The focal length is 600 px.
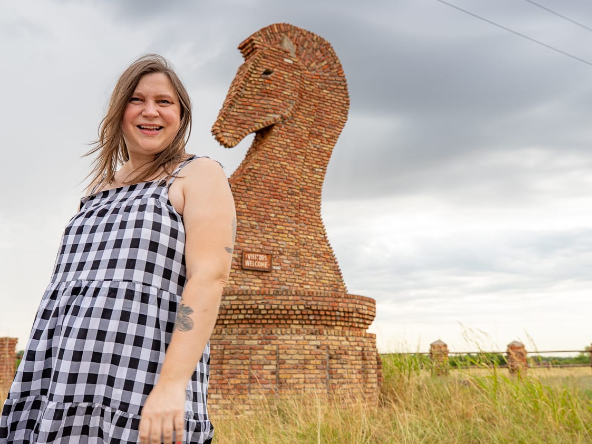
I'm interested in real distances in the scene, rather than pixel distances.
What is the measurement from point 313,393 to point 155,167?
6277mm

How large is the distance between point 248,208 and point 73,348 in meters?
8.91

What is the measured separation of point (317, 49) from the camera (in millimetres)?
11933

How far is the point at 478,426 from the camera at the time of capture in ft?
18.4

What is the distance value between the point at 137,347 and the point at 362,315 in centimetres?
740

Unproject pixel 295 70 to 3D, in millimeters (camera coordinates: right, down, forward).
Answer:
(-12, -2828, 11201)

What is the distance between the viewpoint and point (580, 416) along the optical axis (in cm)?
633

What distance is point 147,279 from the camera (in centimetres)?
163

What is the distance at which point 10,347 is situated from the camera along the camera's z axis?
51.8 feet

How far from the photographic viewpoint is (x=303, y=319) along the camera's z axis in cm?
811

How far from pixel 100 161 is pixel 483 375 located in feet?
20.0

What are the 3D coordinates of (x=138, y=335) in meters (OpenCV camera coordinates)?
(-0.42, 0.30, 1.58)

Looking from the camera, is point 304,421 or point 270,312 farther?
point 270,312

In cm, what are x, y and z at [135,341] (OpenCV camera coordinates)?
(-43, 32, 158)

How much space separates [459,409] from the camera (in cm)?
634

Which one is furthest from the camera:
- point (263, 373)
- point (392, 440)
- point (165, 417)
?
point (263, 373)

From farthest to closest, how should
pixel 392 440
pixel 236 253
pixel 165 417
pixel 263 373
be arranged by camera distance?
pixel 236 253 → pixel 263 373 → pixel 392 440 → pixel 165 417

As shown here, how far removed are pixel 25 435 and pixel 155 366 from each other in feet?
1.45

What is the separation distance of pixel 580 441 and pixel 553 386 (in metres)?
1.56

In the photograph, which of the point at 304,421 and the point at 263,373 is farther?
the point at 263,373

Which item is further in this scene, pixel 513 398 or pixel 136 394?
pixel 513 398

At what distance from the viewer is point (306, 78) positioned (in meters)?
11.4

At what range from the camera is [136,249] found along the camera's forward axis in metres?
1.63
